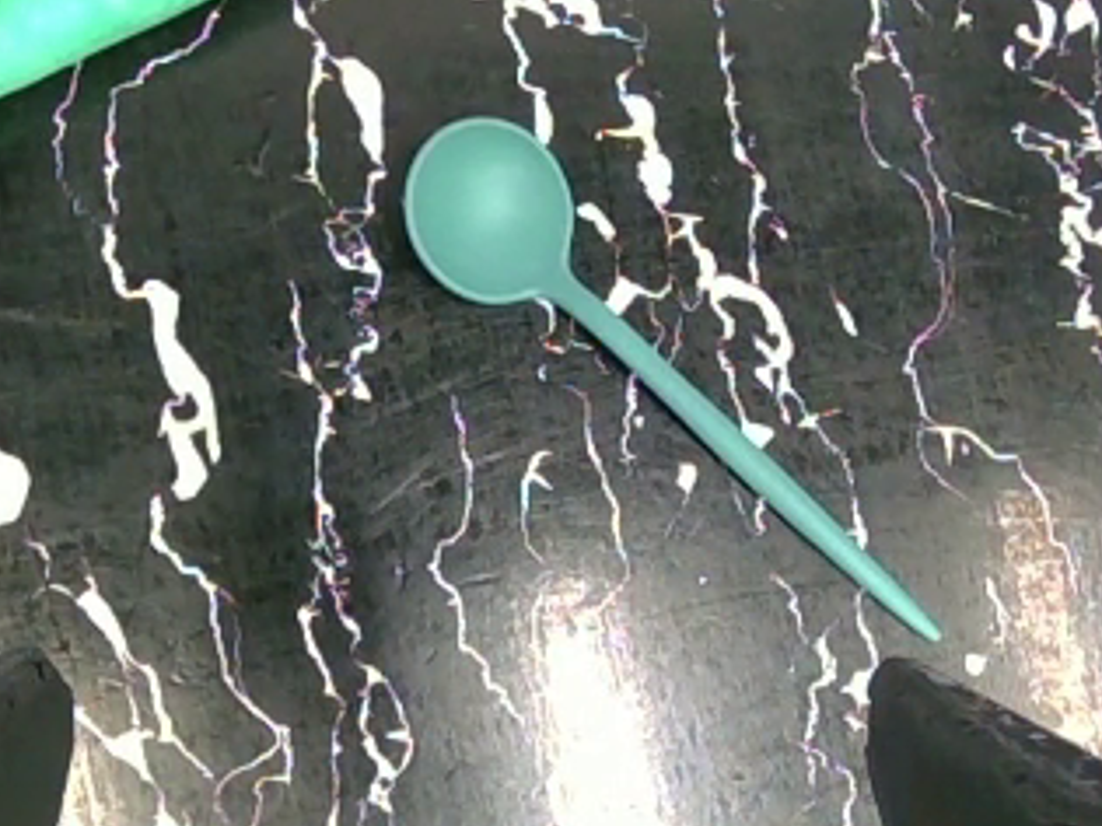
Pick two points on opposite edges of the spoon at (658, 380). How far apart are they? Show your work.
Real span ~ 16.4 cm
Edge pixels: (424, 146), (889, 611)
Span in pixels = sqrt((889 - 424)**2 + (611 - 146)**2) = 658 px
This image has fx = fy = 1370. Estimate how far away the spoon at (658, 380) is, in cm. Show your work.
Depth = focal length * real span / span in pixels = 1370 * 16.4 / 658 = 34.1 cm
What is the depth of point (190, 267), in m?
0.328
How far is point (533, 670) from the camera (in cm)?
33.5
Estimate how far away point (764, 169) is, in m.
0.350
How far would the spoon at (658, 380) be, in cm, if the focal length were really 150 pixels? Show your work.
Depth = focal length * real span / span in pixels = 150 * 16.4 / 658 = 3.7 cm
